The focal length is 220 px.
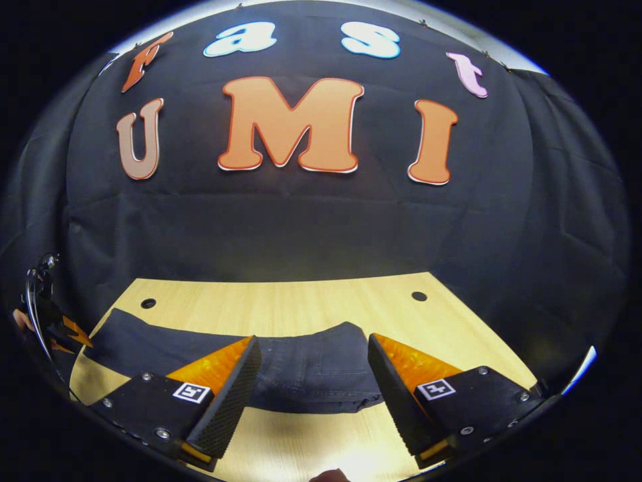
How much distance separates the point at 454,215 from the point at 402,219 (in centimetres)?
21.5

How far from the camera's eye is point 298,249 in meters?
0.61

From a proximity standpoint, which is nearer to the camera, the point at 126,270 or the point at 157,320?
the point at 157,320

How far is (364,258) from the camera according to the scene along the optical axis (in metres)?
0.66

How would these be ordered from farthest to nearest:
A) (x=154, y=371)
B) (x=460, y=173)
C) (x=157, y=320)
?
1. (x=460, y=173)
2. (x=157, y=320)
3. (x=154, y=371)

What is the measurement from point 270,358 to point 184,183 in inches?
20.67

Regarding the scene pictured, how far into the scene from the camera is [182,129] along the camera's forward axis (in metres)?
0.40

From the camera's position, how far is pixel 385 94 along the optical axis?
0.41 metres

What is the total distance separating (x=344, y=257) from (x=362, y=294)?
5.54 inches

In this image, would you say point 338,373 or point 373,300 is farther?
point 373,300

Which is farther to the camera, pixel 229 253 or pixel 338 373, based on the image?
pixel 229 253

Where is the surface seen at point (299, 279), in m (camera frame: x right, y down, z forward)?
(-0.066, 0.139, 0.669)

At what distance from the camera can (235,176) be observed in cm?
48.5

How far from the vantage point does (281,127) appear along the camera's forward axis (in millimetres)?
435

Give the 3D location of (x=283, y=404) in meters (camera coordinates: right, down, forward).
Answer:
(-0.054, 0.294, 0.240)

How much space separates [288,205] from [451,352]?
1.938ft

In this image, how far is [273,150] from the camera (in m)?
0.46

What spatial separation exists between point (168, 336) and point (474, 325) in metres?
0.79

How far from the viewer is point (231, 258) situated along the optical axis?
0.60 m

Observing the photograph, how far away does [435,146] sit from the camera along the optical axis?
492 millimetres

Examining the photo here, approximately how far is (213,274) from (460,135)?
930 mm

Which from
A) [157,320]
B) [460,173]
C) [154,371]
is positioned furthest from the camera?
[460,173]

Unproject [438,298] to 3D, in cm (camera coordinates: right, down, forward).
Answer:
(38.6, 20.7, 60.0)
